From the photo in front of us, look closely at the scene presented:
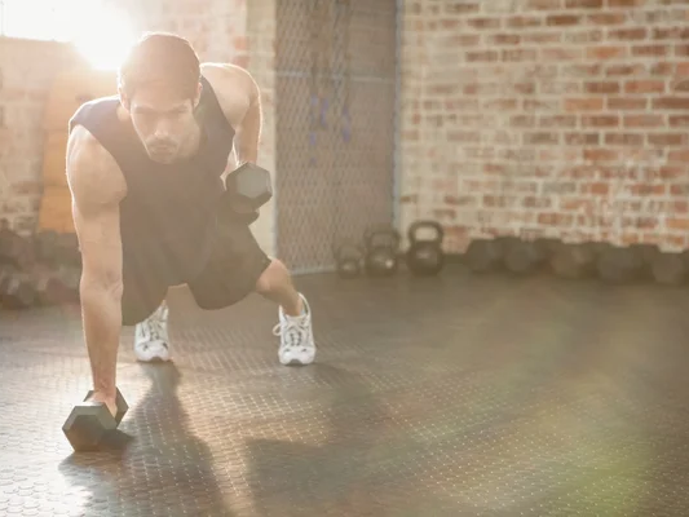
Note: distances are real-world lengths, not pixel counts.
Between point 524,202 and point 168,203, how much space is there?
3.67 metres

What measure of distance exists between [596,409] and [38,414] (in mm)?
1540

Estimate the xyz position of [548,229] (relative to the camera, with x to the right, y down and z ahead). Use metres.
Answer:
(1.13, -0.16, 6.17)

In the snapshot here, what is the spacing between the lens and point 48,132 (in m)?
5.49

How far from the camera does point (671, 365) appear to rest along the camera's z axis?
12.3 ft

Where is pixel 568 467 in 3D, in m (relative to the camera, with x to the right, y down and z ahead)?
(0.52, 0.48, 2.56)

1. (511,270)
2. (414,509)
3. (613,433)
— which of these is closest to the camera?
(414,509)

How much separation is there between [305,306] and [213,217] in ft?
2.25

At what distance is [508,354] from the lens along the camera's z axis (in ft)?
12.7

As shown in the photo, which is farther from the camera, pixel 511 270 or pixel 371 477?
pixel 511 270

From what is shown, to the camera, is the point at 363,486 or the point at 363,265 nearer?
the point at 363,486

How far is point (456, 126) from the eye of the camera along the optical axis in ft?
21.0

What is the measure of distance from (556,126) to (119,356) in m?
3.18

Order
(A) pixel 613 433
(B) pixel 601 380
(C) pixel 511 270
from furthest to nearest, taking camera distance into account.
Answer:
1. (C) pixel 511 270
2. (B) pixel 601 380
3. (A) pixel 613 433

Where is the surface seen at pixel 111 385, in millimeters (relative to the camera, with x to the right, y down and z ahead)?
(-586, 321, 2812)

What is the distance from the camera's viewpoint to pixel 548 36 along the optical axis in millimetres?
6065

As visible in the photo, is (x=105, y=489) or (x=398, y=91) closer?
(x=105, y=489)

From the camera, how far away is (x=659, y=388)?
11.1 feet

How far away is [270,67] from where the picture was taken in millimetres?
5546

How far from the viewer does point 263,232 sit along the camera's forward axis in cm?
568

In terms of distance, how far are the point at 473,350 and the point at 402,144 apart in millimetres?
2829

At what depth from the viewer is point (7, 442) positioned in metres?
2.74

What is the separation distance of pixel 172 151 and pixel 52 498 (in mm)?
816
